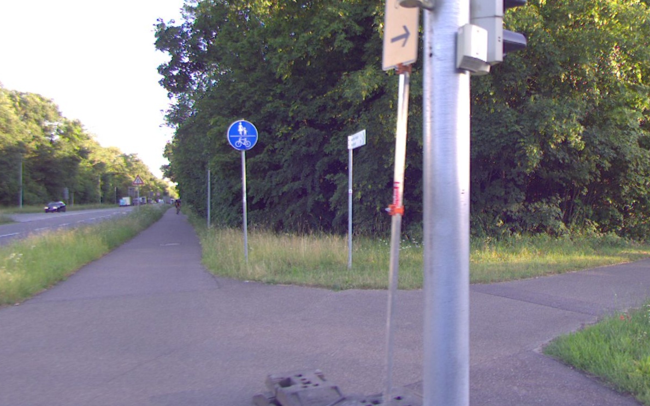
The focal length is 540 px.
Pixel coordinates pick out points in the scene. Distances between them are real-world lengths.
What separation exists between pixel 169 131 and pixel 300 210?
20.5 metres

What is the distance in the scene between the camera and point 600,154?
15744mm

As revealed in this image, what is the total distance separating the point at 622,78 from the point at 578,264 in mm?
7747

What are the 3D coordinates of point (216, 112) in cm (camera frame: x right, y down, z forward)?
(-433, -352, 2246)

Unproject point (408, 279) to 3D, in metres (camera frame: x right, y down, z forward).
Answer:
(1.43, 1.24, 9.12)

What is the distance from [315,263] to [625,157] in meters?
11.5

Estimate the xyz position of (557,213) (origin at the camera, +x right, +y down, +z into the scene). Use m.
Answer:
(8.13, 0.36, 18.25)

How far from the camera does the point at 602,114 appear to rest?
49.3 ft

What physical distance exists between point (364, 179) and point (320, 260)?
500cm

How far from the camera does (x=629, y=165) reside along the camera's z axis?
16208 mm

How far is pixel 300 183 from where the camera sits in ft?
59.3

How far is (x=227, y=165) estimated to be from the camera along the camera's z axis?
827 inches

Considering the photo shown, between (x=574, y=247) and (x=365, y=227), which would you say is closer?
(x=574, y=247)

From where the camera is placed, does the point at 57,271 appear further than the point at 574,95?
No

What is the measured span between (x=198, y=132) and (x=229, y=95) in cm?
234

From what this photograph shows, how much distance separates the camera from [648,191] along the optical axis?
16773 mm

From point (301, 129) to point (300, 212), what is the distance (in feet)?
8.74

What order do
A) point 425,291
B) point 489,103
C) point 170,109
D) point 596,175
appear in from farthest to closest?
point 170,109
point 596,175
point 489,103
point 425,291

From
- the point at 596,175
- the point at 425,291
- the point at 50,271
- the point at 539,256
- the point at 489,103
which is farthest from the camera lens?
the point at 596,175

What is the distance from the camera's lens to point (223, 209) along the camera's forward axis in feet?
79.6

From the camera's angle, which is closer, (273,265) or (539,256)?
(273,265)

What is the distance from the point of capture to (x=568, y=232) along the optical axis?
15168 millimetres

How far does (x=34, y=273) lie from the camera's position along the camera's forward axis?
31.1ft
